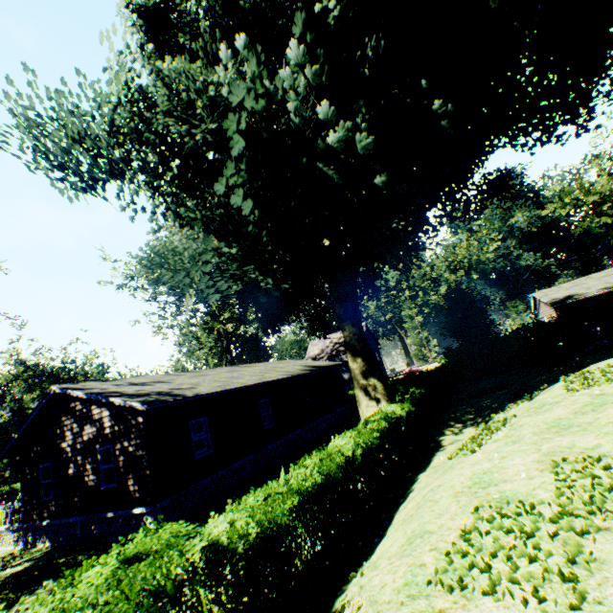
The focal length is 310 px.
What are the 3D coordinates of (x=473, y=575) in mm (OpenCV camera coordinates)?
(1818, 2922, 3334)

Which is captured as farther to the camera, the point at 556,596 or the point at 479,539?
the point at 479,539

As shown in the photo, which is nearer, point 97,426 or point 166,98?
point 166,98

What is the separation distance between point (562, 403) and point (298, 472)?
233 inches

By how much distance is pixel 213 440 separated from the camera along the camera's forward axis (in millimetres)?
14156

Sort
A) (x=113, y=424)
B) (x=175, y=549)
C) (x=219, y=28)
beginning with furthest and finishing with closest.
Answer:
(x=113, y=424), (x=219, y=28), (x=175, y=549)

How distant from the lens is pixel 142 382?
15461 mm

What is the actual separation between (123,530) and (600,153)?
193 feet

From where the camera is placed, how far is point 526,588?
288 cm

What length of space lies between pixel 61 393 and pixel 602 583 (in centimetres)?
1868

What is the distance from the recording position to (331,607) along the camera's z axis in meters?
4.62

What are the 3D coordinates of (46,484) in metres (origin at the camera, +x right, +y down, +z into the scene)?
(-12.60, 8.61, 14.85)

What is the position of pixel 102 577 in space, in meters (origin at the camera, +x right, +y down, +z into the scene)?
(-2.42, 3.20, 3.62)

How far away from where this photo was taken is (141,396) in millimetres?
12203

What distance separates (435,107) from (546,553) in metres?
12.9

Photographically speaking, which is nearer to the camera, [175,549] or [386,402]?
[175,549]

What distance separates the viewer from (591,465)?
13.5 feet

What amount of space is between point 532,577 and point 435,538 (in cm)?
156

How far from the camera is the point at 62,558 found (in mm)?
11648

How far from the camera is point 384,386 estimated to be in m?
16.3

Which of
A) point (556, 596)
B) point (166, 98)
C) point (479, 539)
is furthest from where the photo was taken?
point (166, 98)

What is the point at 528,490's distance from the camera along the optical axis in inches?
167

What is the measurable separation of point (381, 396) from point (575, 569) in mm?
13488
